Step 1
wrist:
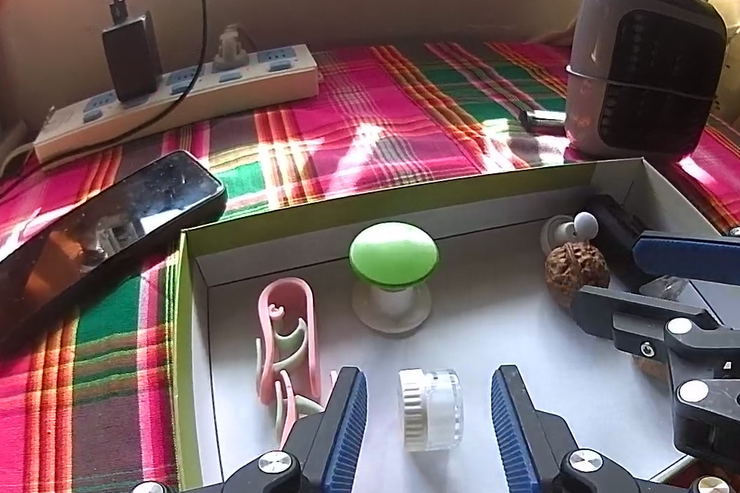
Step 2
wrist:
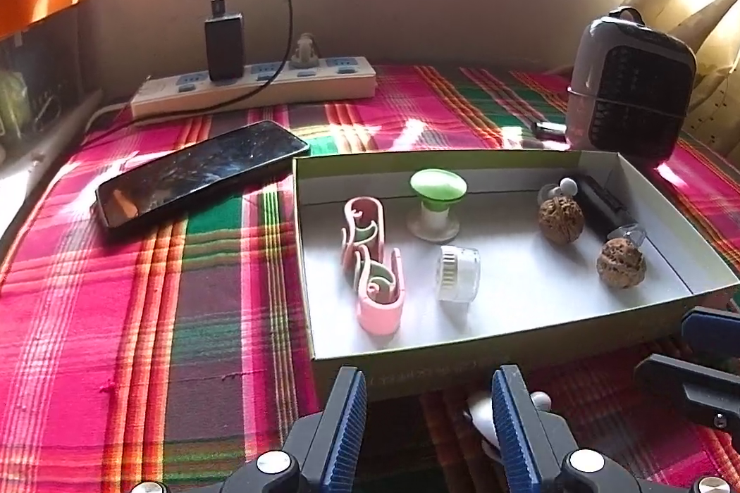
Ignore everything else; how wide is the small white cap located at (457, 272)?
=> 0.021 m.
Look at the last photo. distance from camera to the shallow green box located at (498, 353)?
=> 0.173 m.
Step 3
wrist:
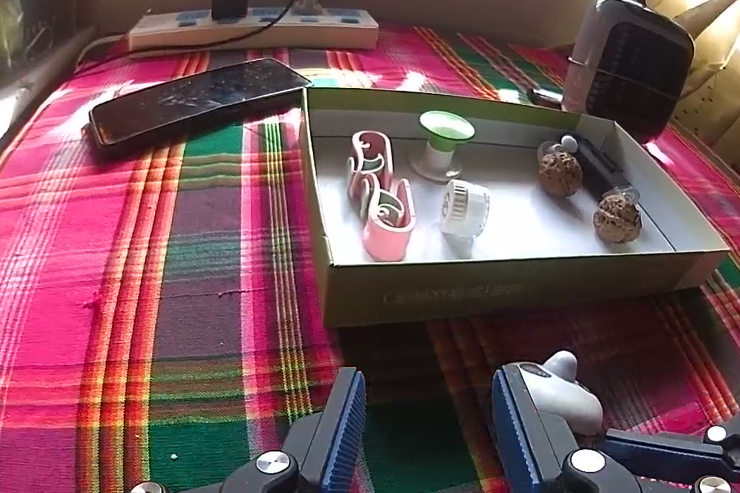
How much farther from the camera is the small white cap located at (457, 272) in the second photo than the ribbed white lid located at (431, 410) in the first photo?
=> 0.080 m.
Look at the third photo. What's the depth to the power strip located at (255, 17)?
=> 0.358 m.
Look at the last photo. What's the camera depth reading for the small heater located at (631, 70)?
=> 0.326 m.
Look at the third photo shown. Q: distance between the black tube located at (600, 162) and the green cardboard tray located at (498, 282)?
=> 0.164 m.
